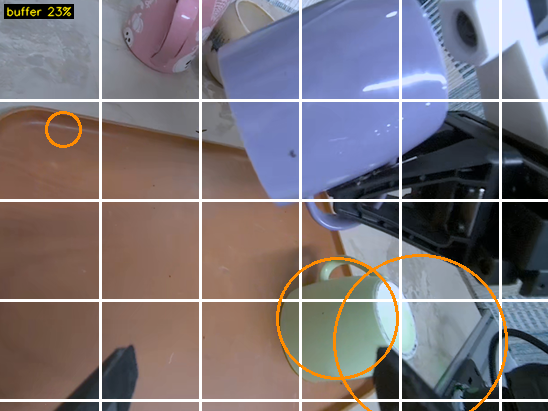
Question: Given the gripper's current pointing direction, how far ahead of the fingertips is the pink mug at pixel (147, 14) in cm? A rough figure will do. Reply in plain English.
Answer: Around 28cm forward.

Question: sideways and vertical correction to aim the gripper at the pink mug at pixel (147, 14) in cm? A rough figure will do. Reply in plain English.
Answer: It needs 11cm left and 8cm up.

